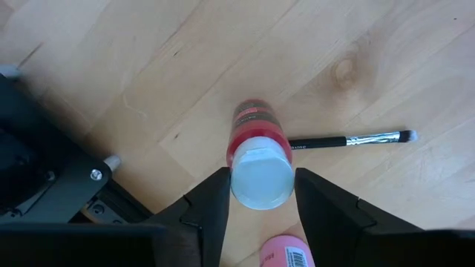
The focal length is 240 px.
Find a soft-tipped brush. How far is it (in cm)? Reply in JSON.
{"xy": [403, 136], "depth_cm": 18.5}
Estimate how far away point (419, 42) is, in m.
0.17
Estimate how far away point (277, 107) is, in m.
0.19
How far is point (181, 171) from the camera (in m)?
0.21
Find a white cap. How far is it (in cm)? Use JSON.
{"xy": [263, 173], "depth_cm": 9.5}
